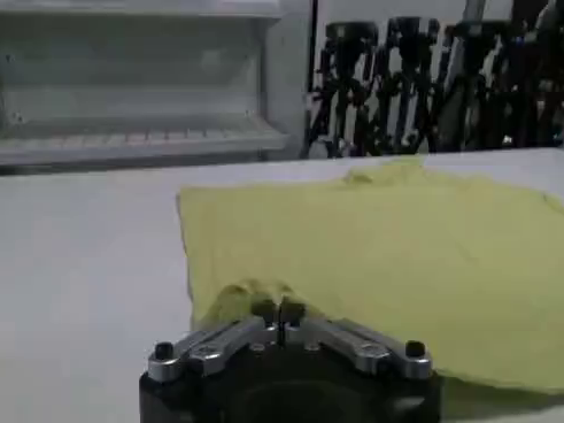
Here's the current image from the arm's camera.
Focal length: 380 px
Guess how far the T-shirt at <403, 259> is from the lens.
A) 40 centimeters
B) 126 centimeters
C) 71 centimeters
A

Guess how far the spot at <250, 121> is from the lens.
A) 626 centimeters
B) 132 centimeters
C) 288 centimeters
B

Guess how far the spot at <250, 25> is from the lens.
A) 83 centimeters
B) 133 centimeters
B

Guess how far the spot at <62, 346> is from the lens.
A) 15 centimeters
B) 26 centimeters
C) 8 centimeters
B

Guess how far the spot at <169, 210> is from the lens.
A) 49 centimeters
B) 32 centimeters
A

